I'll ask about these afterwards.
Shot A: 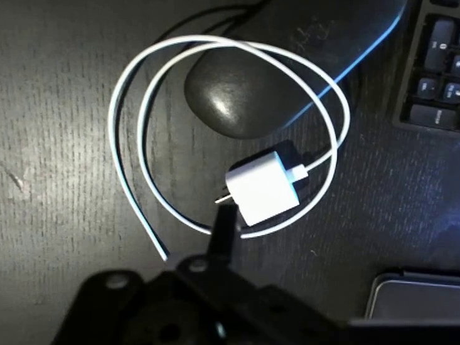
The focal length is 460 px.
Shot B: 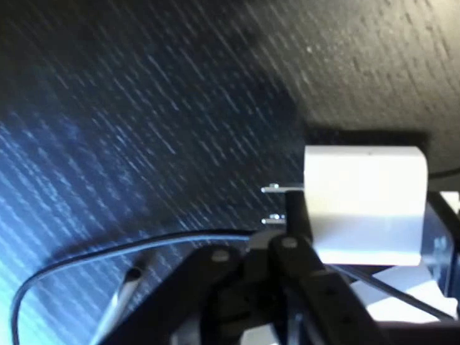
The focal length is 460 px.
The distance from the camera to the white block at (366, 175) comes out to 15.4 centimetres.
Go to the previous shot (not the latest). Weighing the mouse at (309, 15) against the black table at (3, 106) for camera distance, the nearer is the mouse.
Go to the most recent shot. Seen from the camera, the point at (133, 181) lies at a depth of 20.1 centimetres.
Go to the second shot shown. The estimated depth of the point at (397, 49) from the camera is 16.5 centimetres.
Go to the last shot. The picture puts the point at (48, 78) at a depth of 18.6 centimetres.
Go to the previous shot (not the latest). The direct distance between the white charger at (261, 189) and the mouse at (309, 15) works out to 12.4 centimetres.
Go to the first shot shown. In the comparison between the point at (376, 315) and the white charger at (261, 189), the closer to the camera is the white charger at (261, 189).
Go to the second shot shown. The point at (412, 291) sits 19.2 centimetres from the camera.
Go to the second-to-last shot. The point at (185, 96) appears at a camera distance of 30.8 centimetres.
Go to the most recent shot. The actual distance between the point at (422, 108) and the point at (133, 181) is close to 12.2 centimetres.
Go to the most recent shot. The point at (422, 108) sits 17.3 centimetres from the camera.
